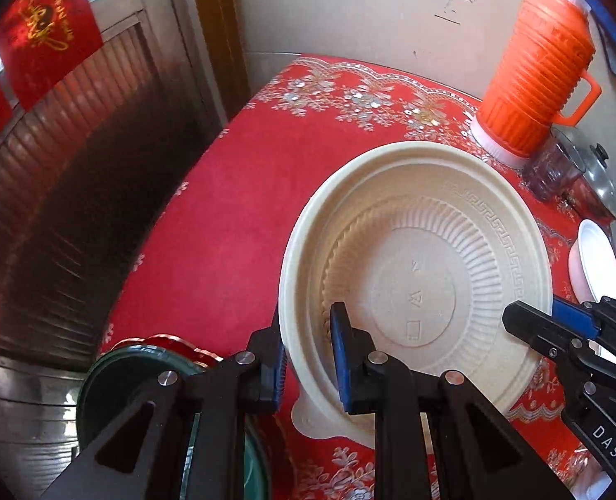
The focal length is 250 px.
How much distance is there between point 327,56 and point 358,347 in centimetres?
58.1

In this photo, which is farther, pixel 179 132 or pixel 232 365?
pixel 179 132

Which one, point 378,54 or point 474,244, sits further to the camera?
point 378,54

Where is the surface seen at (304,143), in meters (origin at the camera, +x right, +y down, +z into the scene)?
(-0.005, -0.139, 0.312)

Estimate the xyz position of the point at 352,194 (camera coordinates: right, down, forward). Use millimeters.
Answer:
(20, -25, 113)

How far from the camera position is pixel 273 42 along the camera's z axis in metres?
0.449

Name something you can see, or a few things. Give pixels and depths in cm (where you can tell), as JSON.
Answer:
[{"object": "orange thermos jug", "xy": [535, 75]}, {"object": "white bowl", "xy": [597, 261]}, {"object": "beige ribbed disposable bowl", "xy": [419, 285], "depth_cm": 13.5}, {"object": "red floral tablecloth", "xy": [238, 211], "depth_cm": 26.8}, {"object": "glass pot lid", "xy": [601, 182]}]

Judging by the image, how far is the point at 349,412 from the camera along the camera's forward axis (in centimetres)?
6.6

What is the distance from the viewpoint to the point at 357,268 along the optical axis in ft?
0.441

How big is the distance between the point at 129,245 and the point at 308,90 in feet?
1.561

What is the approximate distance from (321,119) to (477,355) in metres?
0.342

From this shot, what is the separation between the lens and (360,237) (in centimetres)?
13.4

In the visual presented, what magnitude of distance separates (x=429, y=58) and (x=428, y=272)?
0.503m

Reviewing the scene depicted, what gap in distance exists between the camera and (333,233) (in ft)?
0.397

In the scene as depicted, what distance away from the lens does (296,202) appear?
272 mm

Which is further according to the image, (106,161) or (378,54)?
(378,54)

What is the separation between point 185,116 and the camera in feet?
1.591

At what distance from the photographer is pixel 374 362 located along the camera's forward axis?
75mm
